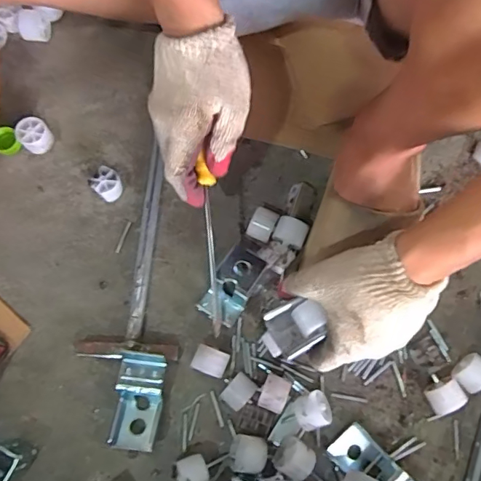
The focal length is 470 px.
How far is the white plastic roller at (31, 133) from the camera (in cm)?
54.6
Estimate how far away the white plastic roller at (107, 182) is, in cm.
53.5
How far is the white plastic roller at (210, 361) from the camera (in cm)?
48.8
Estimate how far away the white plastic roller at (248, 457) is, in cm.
47.2
